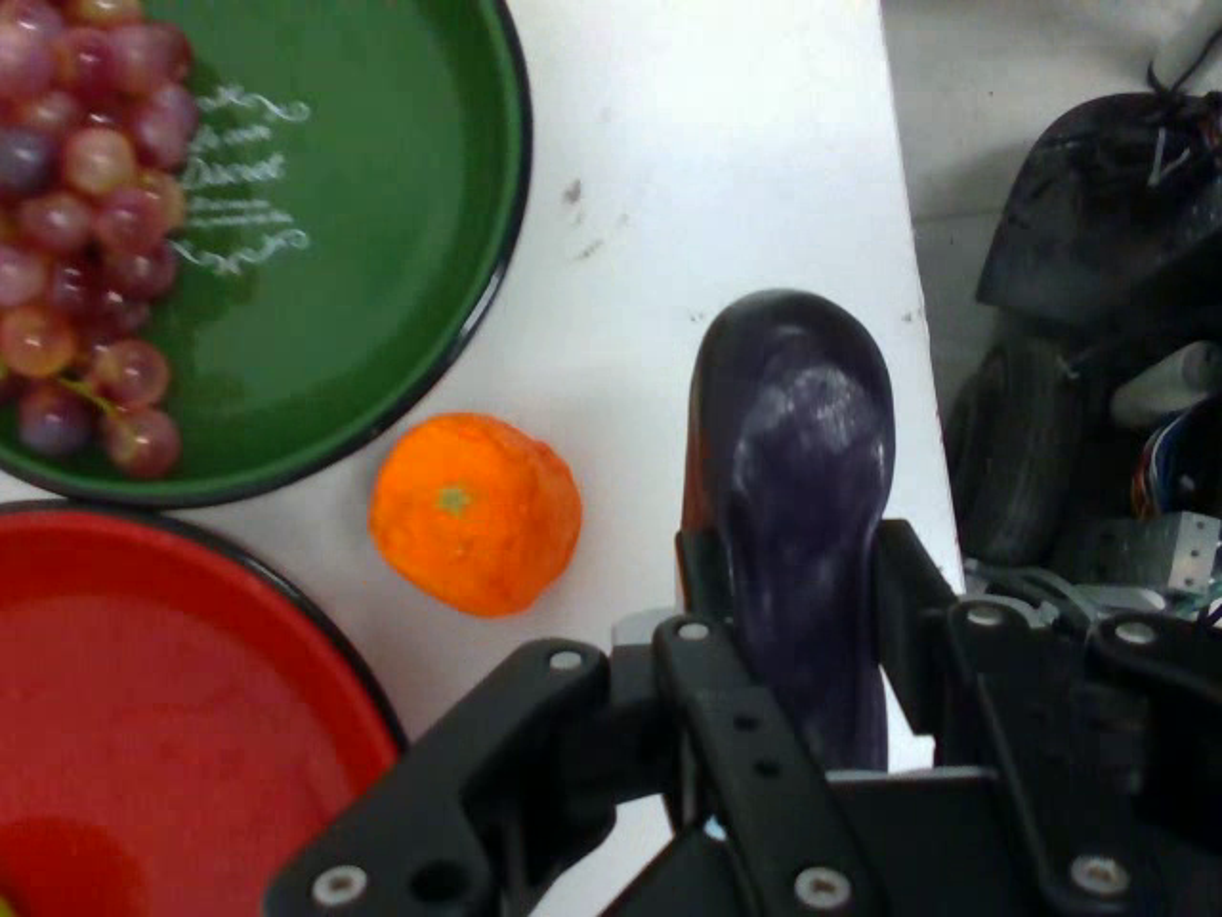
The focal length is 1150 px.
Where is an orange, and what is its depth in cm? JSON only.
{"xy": [476, 512], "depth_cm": 31.7}
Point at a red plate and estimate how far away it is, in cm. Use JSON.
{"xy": [170, 705], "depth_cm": 36.5}
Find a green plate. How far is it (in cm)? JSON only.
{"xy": [384, 287], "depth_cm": 37.5}
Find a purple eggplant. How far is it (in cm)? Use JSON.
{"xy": [793, 440], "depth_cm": 19.3}
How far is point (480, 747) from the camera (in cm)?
12.4
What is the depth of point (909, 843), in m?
0.109
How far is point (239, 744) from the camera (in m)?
0.362
